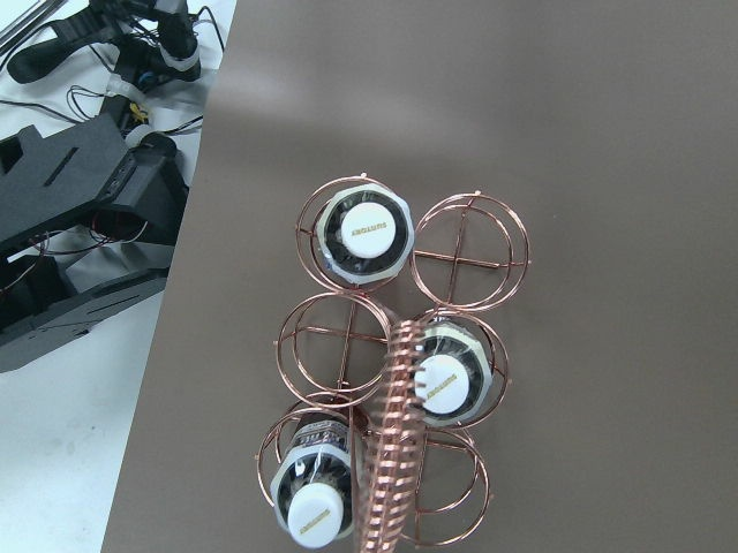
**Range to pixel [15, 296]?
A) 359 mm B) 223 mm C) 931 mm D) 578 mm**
D)

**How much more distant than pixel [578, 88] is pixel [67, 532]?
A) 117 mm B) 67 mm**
A)

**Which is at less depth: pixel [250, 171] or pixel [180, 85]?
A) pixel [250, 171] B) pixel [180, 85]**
A)

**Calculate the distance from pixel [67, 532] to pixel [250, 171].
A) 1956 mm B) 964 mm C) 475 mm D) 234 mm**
C)

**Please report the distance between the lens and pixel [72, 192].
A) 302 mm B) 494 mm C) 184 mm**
B)

